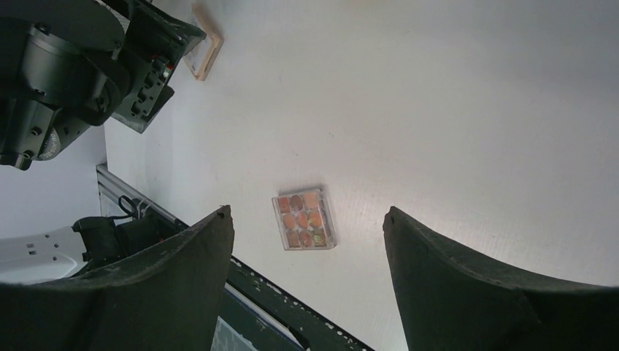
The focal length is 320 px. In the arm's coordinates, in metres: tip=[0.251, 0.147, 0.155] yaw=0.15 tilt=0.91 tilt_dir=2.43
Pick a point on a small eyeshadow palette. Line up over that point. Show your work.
Small eyeshadow palette: pixel (301, 208)
Where the gripper would land: (424, 162)
Error right in the image ≈ -0.129 m
Error up in the image ≈ -0.070 m
Image right, in the arm's axes = (cos(yaw), sin(yaw)) = (cos(0.15), sin(0.15)) = (0.989, 0.149)
Image up, in the arm's axes = (-sin(yaw), cos(yaw)) = (-0.149, 0.989)
Move = error right × image right + error up × image up = -0.129 × (0.989, 0.149) + (-0.070) × (-0.149, 0.989) = (-0.117, -0.088) m
Target = tip + move = (0.251, 0.147) + (-0.117, -0.088) = (0.134, 0.059) m
Length of the move = √((-0.117)² + (-0.088)²) = 0.146 m
Lined up before moving (within 0.02 m)? 0.146 ≥ 0.02, so no
